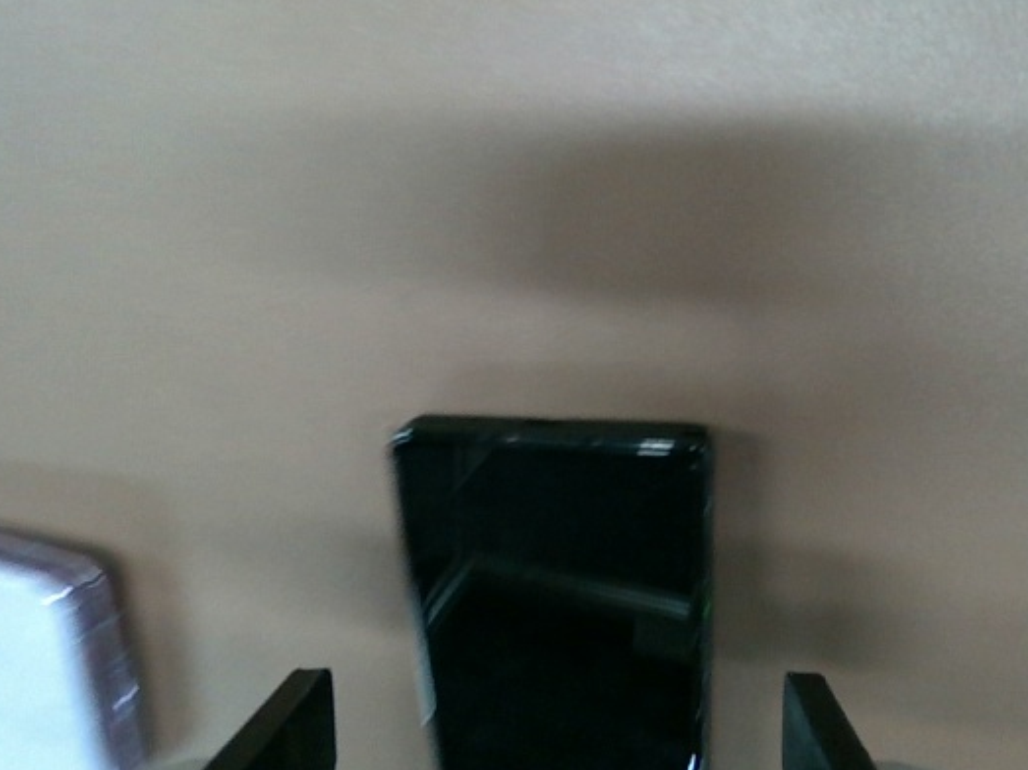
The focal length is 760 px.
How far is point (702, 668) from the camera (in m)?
0.171
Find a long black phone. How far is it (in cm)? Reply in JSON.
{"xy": [559, 627], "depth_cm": 17.1}
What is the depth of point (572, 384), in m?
0.162
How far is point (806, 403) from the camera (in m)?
0.154
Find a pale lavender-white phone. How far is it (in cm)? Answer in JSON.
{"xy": [48, 659], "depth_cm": 20.9}
